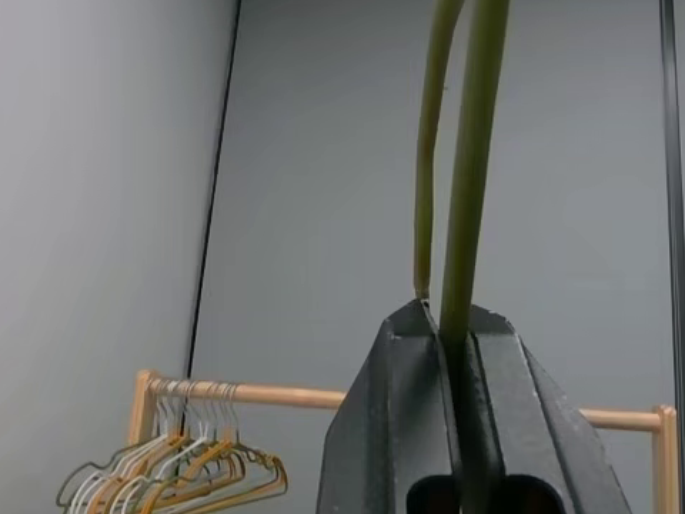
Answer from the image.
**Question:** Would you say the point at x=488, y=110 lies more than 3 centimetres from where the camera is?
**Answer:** yes

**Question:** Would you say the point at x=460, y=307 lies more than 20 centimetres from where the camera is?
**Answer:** no

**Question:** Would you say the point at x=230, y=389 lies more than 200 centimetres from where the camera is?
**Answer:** no

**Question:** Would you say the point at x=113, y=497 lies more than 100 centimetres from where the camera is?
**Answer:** no

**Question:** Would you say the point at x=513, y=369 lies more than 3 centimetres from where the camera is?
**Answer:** yes

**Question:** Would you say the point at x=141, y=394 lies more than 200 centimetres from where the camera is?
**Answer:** no

